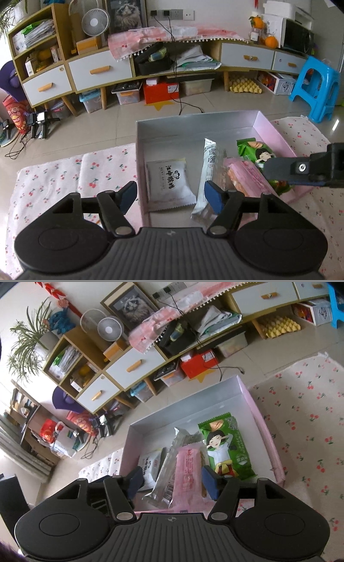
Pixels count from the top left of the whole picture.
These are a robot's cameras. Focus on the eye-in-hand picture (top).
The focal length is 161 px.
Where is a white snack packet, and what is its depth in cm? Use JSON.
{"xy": [169, 183], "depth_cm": 21.0}
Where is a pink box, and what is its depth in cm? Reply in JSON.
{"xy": [277, 134], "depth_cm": 24.6}
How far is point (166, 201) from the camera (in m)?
0.196
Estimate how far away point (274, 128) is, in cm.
25.3
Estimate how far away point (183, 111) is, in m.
0.921
